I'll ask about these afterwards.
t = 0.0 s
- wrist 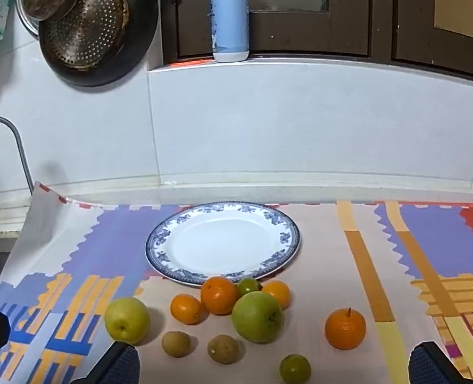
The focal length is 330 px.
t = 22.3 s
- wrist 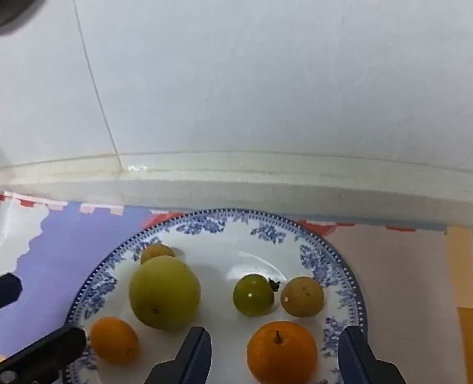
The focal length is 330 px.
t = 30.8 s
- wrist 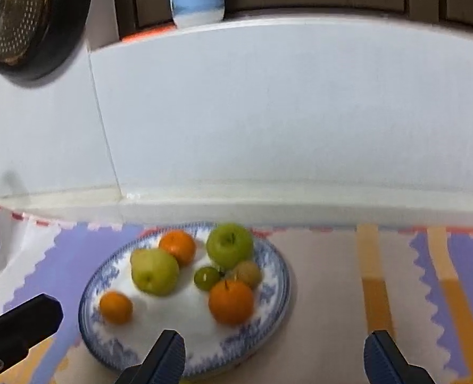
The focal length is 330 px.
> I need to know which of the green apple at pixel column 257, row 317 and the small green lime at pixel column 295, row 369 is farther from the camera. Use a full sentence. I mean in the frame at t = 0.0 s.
Between the green apple at pixel column 257, row 317 and the small green lime at pixel column 295, row 369, the greater distance from the camera belongs to the green apple.
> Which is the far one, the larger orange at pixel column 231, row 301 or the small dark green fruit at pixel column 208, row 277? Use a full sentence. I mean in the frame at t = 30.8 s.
For the larger orange at pixel column 231, row 301 versus the small dark green fruit at pixel column 208, row 277, the deeper object is the small dark green fruit.
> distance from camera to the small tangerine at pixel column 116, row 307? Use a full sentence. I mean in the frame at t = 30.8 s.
By my estimate, the small tangerine at pixel column 116, row 307 is 28.2 cm from the camera.
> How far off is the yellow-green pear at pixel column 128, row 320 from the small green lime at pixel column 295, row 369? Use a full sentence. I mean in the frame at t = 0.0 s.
The small green lime at pixel column 295, row 369 and the yellow-green pear at pixel column 128, row 320 sit about 16.6 cm from each other.
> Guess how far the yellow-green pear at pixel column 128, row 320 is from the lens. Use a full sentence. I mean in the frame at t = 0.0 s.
The range from the camera to the yellow-green pear at pixel column 128, row 320 is 29.0 cm.
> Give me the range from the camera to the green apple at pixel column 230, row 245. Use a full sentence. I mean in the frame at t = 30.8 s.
The picture puts the green apple at pixel column 230, row 245 at a depth of 32.0 cm.
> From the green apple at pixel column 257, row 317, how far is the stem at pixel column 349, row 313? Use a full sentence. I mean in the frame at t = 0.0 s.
A straight line from the green apple at pixel column 257, row 317 to the stem at pixel column 349, row 313 would be 8.6 cm long.
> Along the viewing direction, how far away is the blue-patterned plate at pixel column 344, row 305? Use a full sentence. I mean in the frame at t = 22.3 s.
The blue-patterned plate at pixel column 344, row 305 lies at roughly 19.6 cm from the camera.
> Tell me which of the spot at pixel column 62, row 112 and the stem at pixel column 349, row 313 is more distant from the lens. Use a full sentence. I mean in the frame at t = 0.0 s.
Checking the spot at pixel column 62, row 112 against the stem at pixel column 349, row 313, the farther from the camera turns out to be the spot at pixel column 62, row 112.
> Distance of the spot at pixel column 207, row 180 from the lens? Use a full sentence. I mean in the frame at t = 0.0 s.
In camera coordinates, the spot at pixel column 207, row 180 has a depth of 57.3 cm.
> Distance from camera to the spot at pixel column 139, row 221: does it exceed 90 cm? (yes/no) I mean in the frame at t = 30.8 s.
no
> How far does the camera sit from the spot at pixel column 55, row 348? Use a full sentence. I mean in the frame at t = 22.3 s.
The camera is separated from the spot at pixel column 55, row 348 by 11.3 cm.
